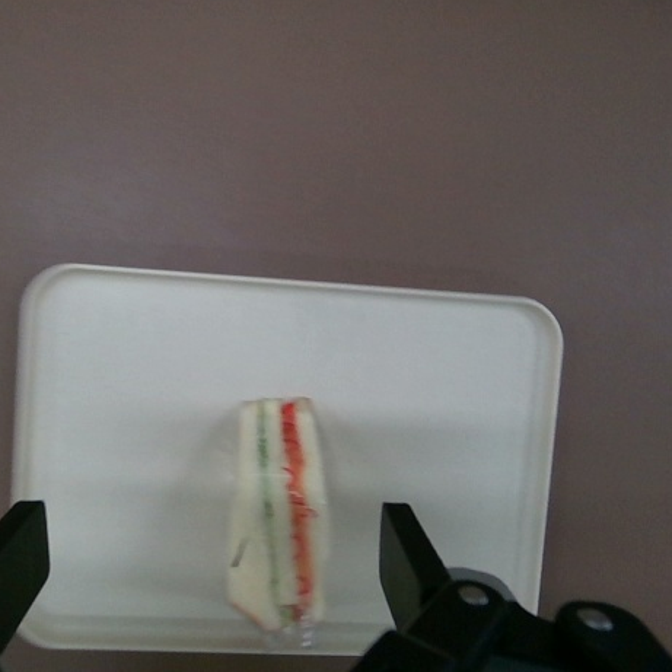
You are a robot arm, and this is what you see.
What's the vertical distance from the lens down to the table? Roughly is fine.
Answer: 40 cm
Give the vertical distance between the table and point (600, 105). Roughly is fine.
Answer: 0 cm
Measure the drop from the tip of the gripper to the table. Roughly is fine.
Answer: 24 cm
